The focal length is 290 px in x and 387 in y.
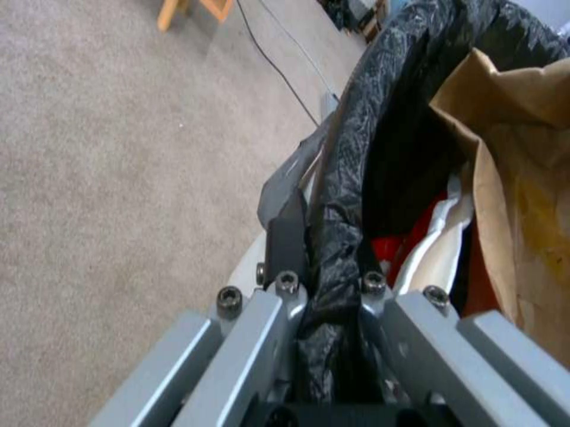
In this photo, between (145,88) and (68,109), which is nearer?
(68,109)

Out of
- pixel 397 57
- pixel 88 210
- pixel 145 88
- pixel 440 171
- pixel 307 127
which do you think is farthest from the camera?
pixel 307 127

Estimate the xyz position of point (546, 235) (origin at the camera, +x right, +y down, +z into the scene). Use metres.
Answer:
(0.125, 0.008, 0.137)

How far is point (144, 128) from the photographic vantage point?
27.12 inches

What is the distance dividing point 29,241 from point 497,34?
0.60 meters

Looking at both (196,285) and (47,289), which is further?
(196,285)

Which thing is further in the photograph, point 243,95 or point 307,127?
point 307,127

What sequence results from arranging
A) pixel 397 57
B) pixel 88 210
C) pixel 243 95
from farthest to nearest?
pixel 243 95 > pixel 88 210 > pixel 397 57

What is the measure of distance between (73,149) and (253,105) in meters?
0.63

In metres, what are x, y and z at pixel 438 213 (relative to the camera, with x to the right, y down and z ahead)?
(0.078, 0.000, 0.146)

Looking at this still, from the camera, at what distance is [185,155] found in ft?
2.43

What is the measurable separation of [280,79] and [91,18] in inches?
31.04

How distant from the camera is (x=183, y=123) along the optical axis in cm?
78.3

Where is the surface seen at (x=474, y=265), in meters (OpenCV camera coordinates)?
(0.090, 0.019, 0.137)

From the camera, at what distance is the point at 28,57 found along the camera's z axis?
0.57 metres

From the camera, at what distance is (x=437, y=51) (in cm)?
13.8

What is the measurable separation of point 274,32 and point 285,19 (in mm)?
280

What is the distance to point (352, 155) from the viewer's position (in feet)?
0.34

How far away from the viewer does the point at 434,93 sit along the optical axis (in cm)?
14.9

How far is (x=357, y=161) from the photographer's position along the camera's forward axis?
102 millimetres

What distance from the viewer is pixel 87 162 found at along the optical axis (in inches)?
21.96

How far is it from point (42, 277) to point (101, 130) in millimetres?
271

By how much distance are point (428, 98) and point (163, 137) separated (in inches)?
27.14
